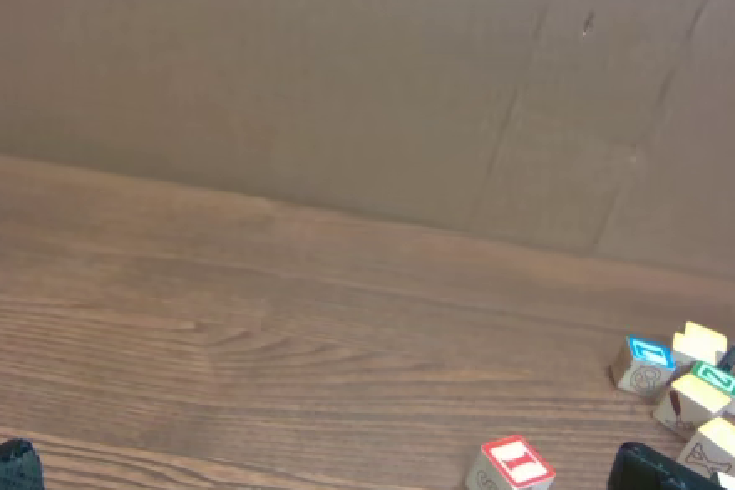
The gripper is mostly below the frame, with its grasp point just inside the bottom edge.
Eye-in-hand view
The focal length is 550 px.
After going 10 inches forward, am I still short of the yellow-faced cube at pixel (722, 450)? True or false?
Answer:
False
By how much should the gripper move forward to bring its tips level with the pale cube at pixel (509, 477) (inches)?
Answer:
~5.3 inches
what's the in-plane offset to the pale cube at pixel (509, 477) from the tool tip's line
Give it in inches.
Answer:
3.9 inches to the right, 5.6 inches down
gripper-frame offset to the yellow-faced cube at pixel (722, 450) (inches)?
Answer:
9.6 inches to the right, 6.4 inches down, 6.9 inches forward
